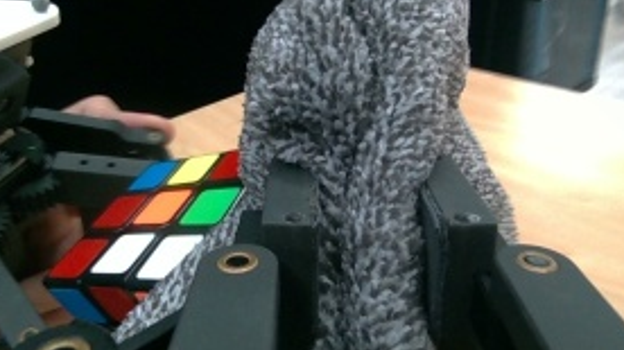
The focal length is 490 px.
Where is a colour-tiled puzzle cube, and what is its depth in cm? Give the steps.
Pixel: (150, 229)
Opposite edges: (66, 308), (229, 152)
Span in the image = √((229 − 66)² + (308 − 152)²) = 226 px
Real span ≈ 6.3 cm
Depth = focal length × real span / span in the image = 490 × 6.3 / 226 = 13.7 cm
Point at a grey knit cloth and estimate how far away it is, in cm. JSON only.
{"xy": [360, 48], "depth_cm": 8.6}
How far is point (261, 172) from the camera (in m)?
0.092
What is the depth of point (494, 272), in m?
0.071
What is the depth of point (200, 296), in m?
0.062
